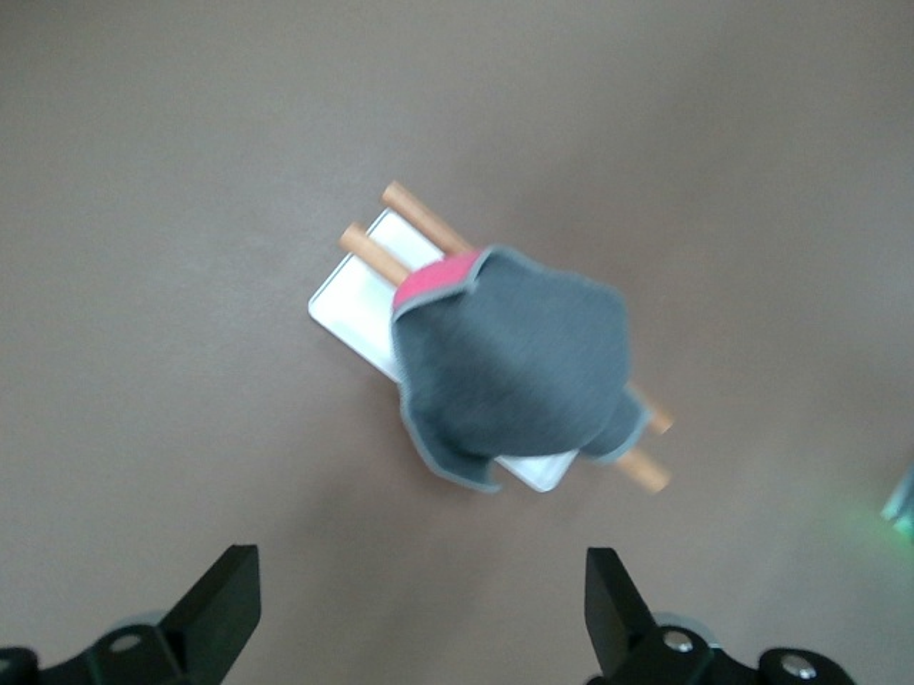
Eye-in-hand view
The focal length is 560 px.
wrist-cam end effector alignment to the towel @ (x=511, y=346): Right by 3.6 cm / up by 5.2 cm
the towel forward distance from tips along the tool axis: 13.0 cm
